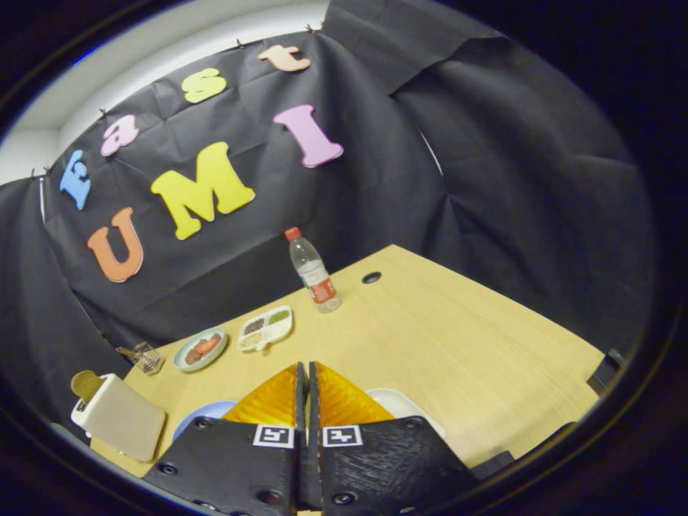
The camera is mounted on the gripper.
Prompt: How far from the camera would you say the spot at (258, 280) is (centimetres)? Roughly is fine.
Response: I'd estimate 83 centimetres.

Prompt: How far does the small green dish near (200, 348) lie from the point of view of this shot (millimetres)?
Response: About 524 millimetres.

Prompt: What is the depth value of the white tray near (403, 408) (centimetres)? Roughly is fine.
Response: It's about 22 centimetres away.

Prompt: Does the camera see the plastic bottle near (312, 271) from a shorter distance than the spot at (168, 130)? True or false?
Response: true

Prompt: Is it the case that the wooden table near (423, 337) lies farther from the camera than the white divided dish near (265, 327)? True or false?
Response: false

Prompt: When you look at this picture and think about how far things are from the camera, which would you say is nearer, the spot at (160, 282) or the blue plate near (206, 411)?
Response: Closer: the blue plate near (206, 411)

